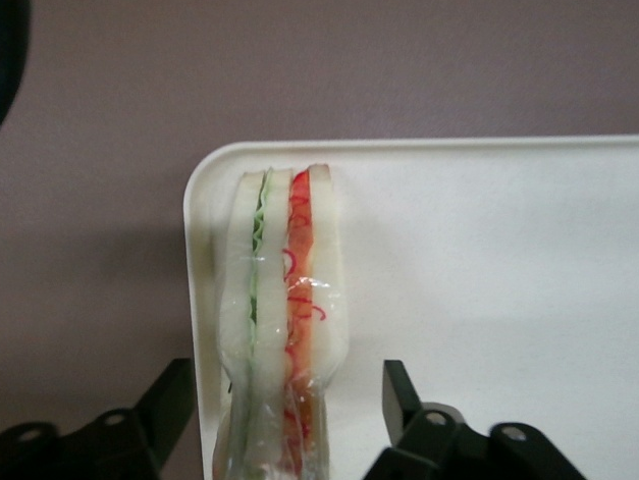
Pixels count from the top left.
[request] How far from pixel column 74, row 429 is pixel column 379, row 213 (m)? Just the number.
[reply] 0.221
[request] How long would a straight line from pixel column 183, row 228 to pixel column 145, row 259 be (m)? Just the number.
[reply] 0.028
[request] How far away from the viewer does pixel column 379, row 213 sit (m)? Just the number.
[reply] 0.216
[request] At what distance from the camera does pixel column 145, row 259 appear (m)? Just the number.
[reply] 0.221
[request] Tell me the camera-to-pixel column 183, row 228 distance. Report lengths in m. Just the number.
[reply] 0.219
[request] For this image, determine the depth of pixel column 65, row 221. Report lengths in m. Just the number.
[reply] 0.218
